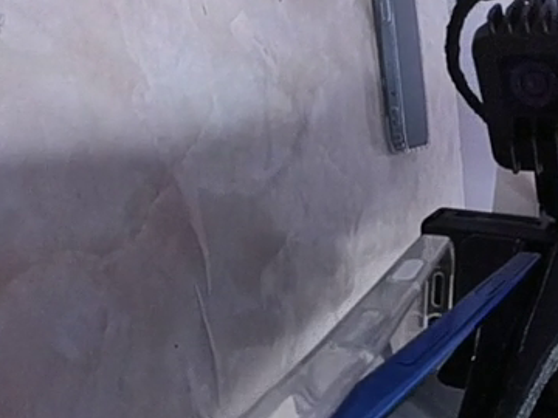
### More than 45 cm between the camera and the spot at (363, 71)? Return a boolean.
False

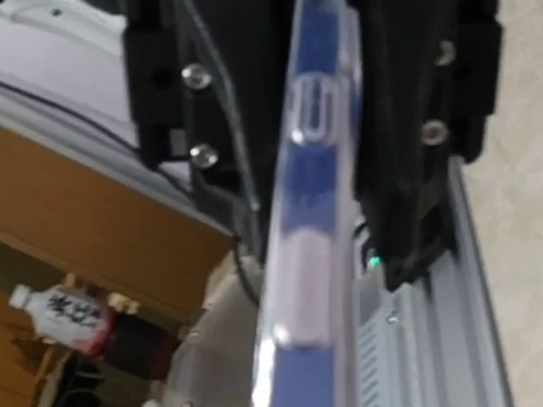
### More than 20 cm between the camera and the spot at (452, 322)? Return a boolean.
True

